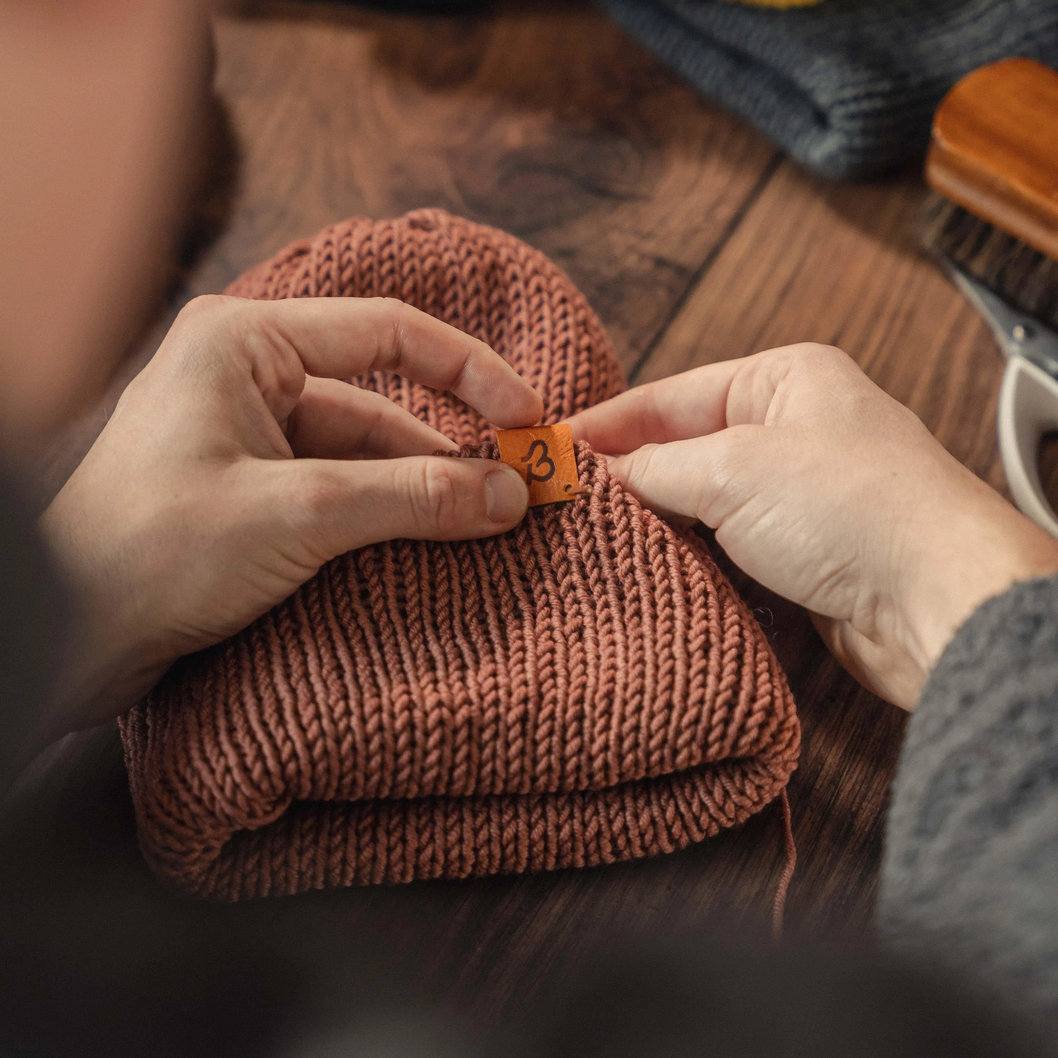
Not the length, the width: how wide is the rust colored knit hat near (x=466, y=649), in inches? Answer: 7.0
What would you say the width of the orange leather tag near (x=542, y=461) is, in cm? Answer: 2.0
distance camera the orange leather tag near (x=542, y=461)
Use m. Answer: 0.417
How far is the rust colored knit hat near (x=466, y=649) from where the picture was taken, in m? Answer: 0.402
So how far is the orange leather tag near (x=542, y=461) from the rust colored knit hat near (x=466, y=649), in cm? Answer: 6.2
